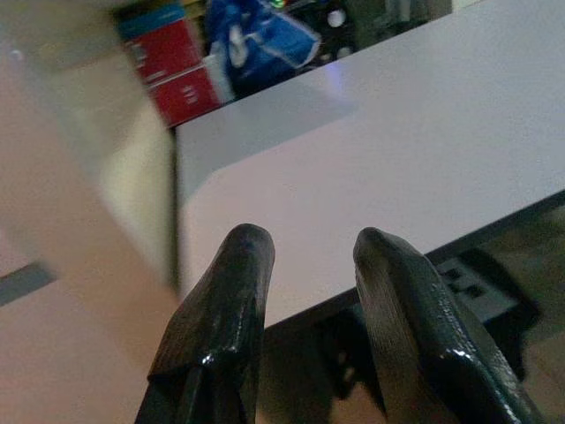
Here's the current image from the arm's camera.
What's the camera's distance to point (199, 125)? [cm] Leave out the unit.
76.8
Relative to the camera, is point (253, 72) nearer than point (427, 183)?
no
Which one's nearer, point (171, 76) or point (534, 179)?
point (534, 179)
i need the depth for point (379, 237)
[cm] Leave out the unit.
8.9
What's the range from the camera to point (308, 397)? [cm] Leave out the unit.
92.4
Point (379, 237) to point (308, 397), how far? [cm] Leave out the unit.
96.1
